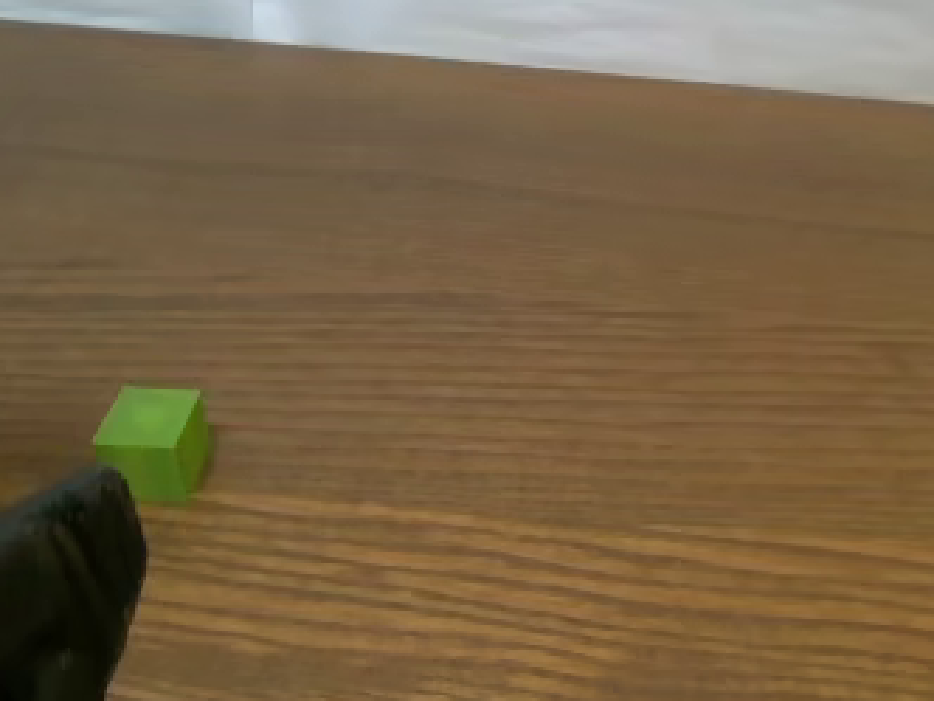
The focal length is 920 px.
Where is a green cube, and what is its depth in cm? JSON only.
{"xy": [150, 443], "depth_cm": 29.6}
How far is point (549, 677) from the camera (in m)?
0.264
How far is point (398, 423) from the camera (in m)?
0.347
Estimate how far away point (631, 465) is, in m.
0.338
